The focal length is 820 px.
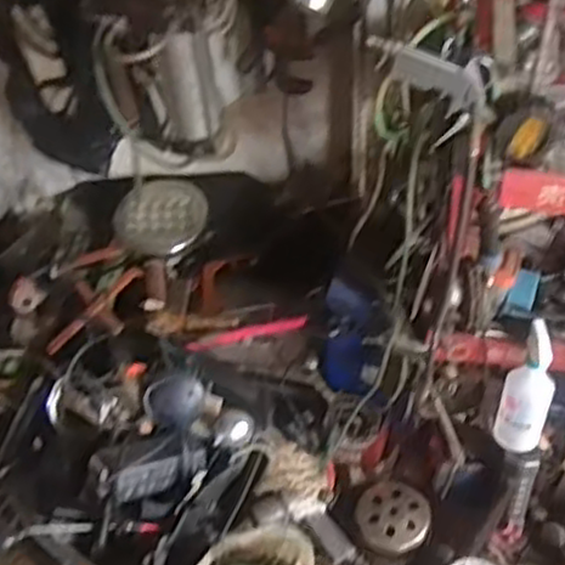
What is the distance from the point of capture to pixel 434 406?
1.232 meters

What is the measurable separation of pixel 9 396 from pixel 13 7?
686 mm

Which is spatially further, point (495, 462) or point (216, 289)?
point (216, 289)

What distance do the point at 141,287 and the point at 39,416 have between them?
0.280 metres

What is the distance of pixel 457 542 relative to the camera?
133.9cm

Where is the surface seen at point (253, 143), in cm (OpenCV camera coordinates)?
(-5.1, -25.1, 153.2)

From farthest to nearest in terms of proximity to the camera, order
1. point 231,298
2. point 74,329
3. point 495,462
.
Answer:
point 231,298 → point 74,329 → point 495,462

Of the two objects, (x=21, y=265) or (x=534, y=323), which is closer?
(x=534, y=323)

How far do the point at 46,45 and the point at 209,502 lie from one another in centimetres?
75.0

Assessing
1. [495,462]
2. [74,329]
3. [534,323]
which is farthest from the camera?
[74,329]

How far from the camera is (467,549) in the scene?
4.343 feet

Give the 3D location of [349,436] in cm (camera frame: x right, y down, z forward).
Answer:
(11.4, 26.3, 137.9)

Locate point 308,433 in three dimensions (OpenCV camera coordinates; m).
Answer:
(0.046, 0.268, 1.446)

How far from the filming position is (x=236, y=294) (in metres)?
1.625

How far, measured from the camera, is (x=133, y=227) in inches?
61.43

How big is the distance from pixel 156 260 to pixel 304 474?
0.470 m

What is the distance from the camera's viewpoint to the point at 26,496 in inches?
53.55

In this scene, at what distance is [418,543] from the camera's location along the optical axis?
1.359 meters

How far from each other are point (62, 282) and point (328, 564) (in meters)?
0.704

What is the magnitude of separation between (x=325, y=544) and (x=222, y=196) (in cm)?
66.6

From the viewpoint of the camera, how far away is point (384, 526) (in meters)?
1.353

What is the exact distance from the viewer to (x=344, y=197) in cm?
150.4

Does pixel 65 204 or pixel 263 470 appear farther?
pixel 65 204
